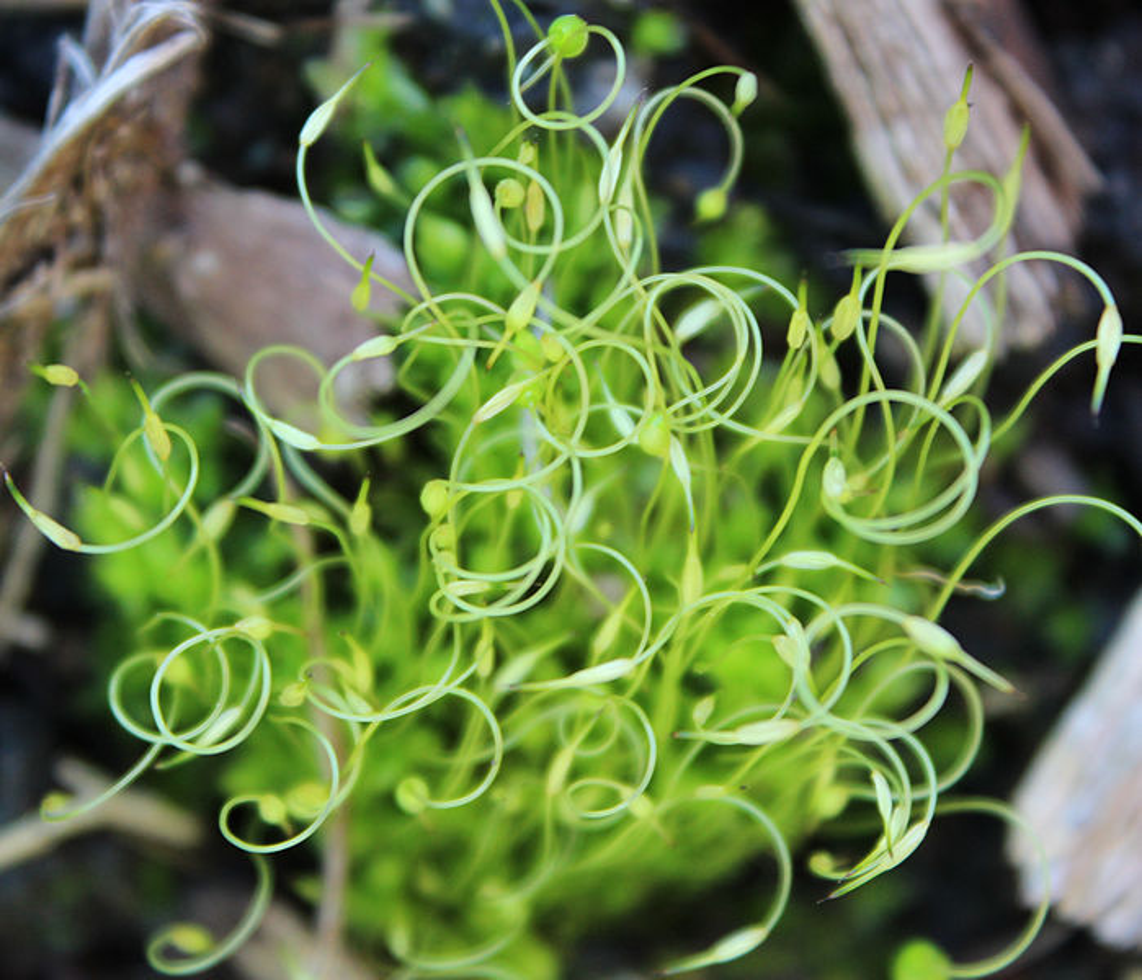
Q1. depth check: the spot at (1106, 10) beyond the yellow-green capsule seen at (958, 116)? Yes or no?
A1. Yes.

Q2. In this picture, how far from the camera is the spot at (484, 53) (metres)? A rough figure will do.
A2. 0.08 metres.

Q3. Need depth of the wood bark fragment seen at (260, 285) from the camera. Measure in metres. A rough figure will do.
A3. 0.08 metres.

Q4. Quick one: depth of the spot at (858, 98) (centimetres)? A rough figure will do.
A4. 8 centimetres.

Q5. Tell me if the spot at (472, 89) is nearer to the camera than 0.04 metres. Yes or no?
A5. No.

